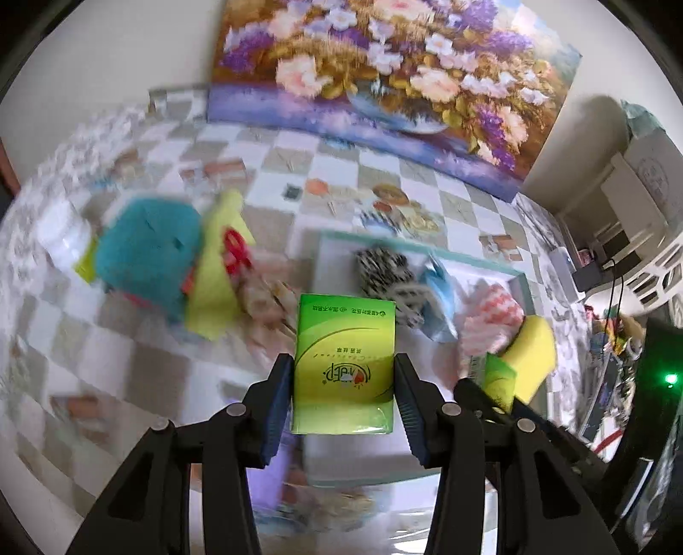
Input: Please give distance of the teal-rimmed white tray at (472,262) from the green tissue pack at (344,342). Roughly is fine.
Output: approx. 10 inches
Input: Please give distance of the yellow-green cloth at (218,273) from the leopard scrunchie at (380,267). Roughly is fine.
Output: approx. 6 inches
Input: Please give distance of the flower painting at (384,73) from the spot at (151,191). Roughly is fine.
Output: approx. 15 inches
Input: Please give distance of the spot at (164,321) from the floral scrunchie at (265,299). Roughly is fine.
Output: approx. 4 inches
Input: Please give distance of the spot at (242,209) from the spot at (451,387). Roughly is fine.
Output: approx. 12 inches
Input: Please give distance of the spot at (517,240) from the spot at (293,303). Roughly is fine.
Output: approx. 16 inches
